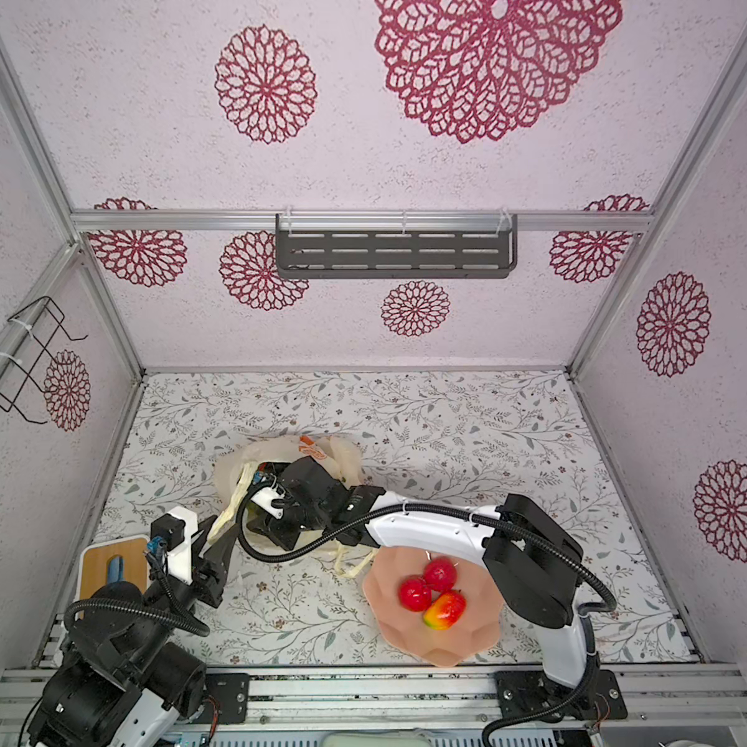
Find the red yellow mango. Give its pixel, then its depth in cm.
(446, 609), 80.3 cm
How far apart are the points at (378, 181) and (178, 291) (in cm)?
51.6
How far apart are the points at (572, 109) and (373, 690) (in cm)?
105.4
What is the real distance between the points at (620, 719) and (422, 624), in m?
0.33
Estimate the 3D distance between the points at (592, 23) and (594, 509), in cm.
86.5
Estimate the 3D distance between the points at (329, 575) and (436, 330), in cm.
67.1
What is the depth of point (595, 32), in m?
0.73
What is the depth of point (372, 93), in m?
0.78
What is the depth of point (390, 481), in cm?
102.2
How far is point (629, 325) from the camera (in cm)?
107.6
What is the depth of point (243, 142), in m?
0.84
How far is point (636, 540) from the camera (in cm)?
94.5
